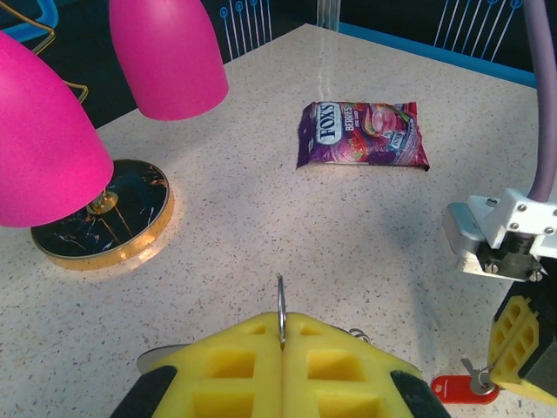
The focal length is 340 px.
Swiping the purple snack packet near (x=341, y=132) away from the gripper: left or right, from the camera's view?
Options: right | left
right
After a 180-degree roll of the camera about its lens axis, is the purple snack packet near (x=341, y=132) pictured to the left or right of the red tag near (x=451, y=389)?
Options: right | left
right
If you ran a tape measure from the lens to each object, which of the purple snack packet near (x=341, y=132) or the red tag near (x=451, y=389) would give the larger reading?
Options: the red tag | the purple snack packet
the purple snack packet
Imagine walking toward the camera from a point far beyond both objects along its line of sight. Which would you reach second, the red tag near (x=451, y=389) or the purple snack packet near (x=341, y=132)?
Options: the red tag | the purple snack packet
the red tag
